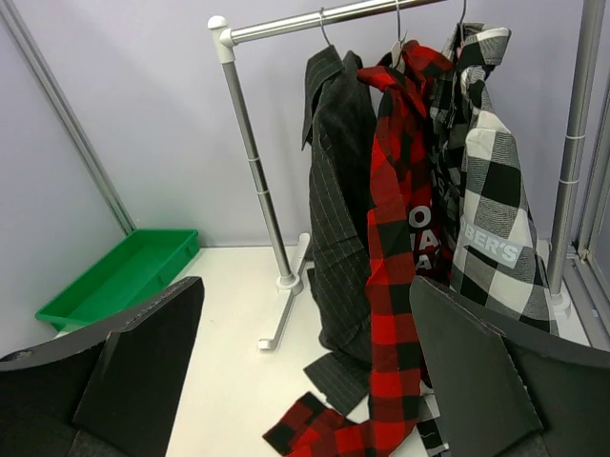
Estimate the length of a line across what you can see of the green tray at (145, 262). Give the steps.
Actual size ~ 38.3 cm
Edges: (64, 330), (183, 230)
Size in the image = sqrt((183 - 64)**2 + (330 - 230)**2) = 155 px
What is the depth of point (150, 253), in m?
1.116
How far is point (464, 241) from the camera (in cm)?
41.6
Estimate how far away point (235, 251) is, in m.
1.030
